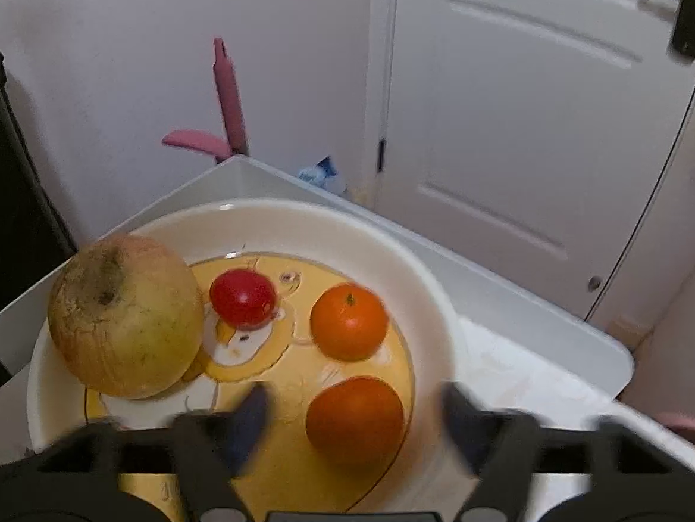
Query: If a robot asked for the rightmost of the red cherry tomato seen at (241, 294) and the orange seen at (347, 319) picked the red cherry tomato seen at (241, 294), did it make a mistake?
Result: yes
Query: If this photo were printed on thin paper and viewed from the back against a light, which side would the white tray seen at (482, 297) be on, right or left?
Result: left
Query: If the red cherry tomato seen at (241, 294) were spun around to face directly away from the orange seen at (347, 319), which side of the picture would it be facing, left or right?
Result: left
